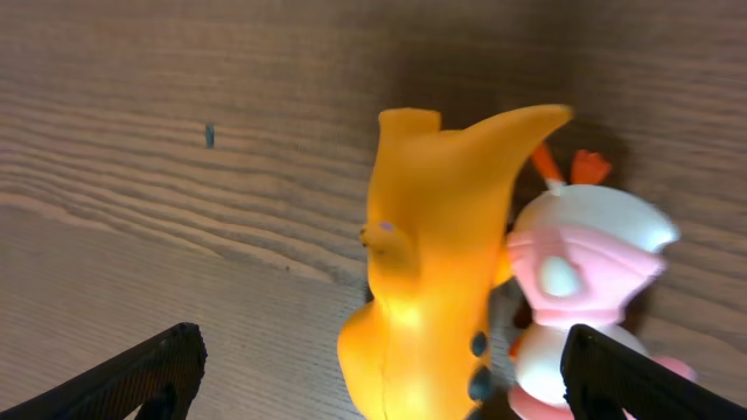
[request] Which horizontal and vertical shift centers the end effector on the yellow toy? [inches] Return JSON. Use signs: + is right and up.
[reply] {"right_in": 0.6, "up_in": -1.6}
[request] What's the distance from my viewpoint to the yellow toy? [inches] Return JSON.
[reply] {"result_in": 5.7}
